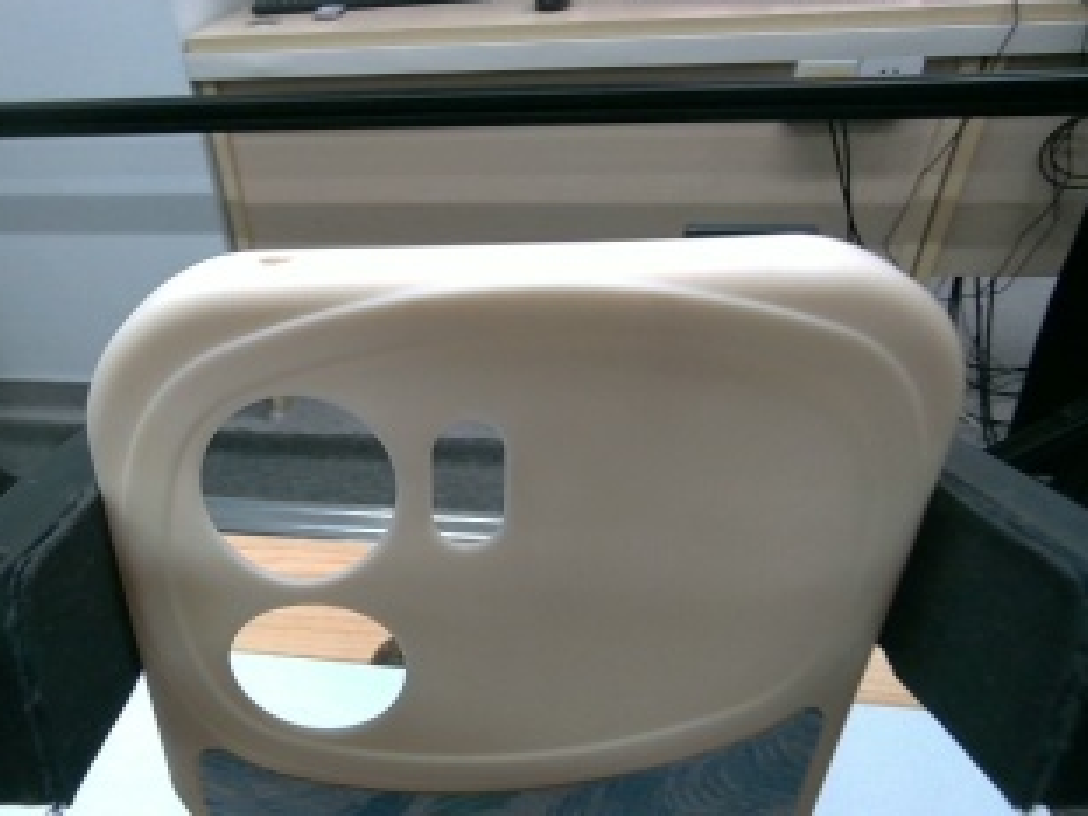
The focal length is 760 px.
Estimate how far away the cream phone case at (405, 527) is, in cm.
7.7
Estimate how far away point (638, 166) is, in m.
1.243
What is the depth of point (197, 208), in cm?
138.1
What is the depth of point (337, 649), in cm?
37.4
